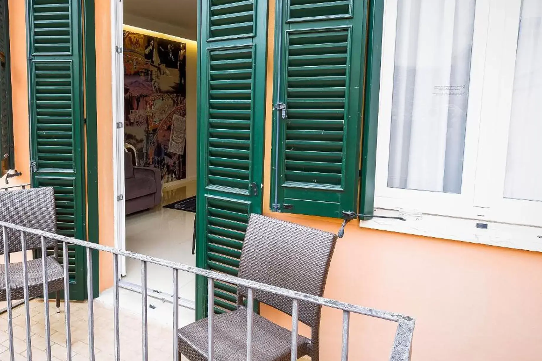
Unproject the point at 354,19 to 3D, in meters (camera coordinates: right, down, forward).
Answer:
(0.42, -0.85, 2.02)

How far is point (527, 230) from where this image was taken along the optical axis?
2.15m

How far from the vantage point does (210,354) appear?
1.47 metres

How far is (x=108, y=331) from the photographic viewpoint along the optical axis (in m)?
2.70

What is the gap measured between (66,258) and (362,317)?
5.52ft

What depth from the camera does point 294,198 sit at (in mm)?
2252

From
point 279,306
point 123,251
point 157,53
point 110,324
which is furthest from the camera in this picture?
point 157,53

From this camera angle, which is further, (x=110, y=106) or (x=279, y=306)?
(x=110, y=106)

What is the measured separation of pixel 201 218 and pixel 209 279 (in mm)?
1181

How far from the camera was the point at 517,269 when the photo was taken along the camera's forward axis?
2.06m

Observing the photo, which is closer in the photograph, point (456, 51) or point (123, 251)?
point (123, 251)

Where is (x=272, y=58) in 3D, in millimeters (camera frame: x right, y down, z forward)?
(1, -748, 2307)

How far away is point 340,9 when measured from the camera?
2.03m

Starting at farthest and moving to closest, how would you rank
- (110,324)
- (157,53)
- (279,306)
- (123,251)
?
(157,53) > (110,324) > (279,306) > (123,251)

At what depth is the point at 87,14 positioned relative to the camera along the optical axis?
2.79 m

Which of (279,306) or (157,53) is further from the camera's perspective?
(157,53)

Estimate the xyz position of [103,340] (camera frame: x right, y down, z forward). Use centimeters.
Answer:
(-117, 112, 259)

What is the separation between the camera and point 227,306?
8.29 feet

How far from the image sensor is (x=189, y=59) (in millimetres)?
7990

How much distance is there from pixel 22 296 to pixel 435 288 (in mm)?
2483

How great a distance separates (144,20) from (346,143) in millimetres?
5886

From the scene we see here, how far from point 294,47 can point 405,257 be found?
1299mm

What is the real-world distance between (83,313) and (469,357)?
8.56ft
